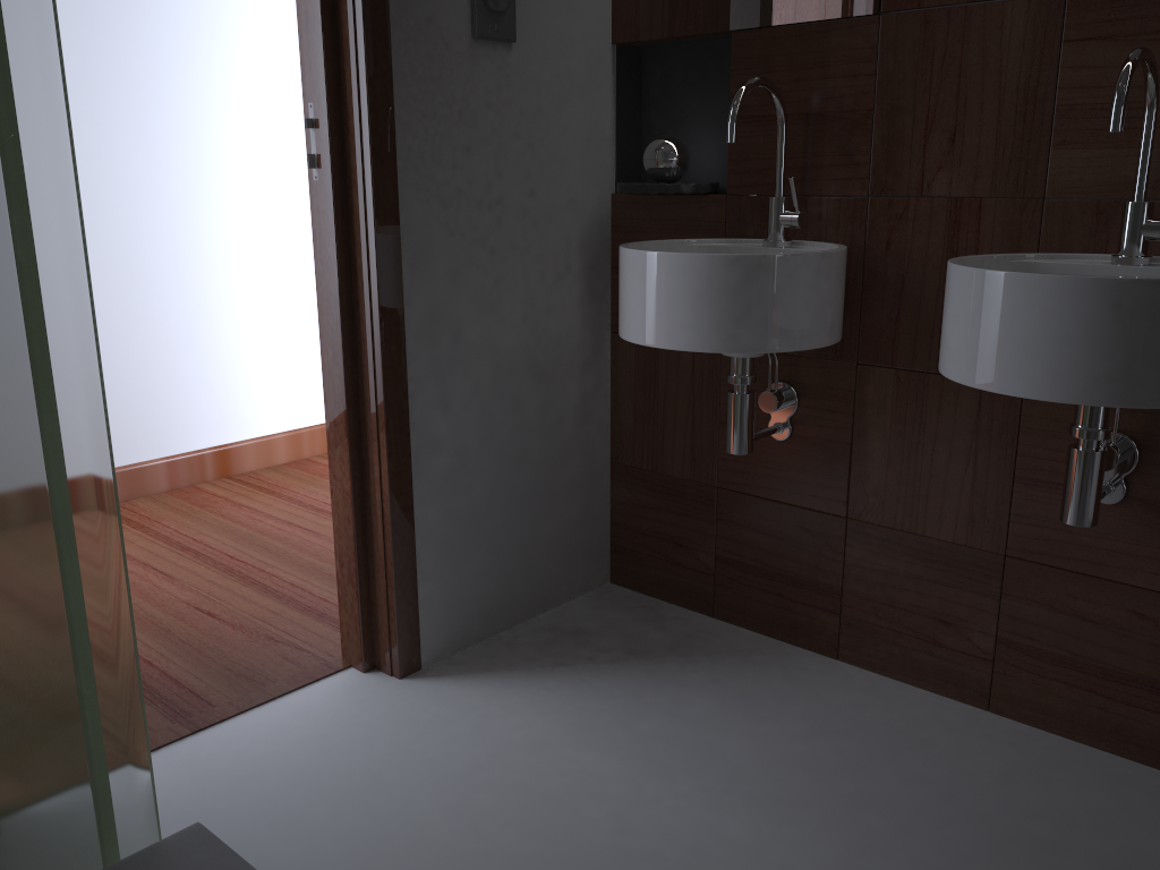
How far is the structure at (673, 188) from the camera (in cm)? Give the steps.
Endpoints: (615, 188), (719, 188)
Physical span ≈ 22.6 cm
Span in pixels = 719 - 615 = 104 px
Focal length ≈ 1000 px
Distance = focal length · physical span / span in pixels = 1000 · 22.6 / 104 = 217.3 cm
